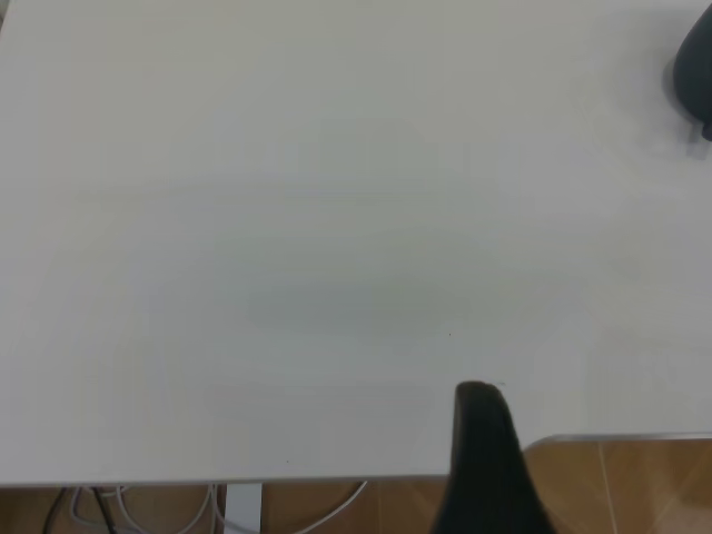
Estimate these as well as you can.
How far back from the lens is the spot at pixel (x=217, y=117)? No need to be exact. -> 578 millimeters
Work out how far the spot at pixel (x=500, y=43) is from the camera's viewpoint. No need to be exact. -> 612 millimeters
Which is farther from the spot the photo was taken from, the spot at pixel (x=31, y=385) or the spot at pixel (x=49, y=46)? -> The spot at pixel (x=49, y=46)
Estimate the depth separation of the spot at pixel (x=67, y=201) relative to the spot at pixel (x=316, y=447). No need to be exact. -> 82 millimeters
